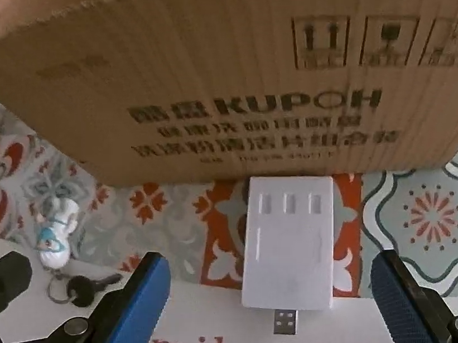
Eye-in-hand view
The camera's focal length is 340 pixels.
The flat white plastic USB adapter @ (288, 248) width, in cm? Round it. around 5 cm
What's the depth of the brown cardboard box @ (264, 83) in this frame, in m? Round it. around 0.12 m
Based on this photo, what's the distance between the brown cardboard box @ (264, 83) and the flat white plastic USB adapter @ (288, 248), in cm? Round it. around 10 cm
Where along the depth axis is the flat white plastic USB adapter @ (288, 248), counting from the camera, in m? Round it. around 0.18 m
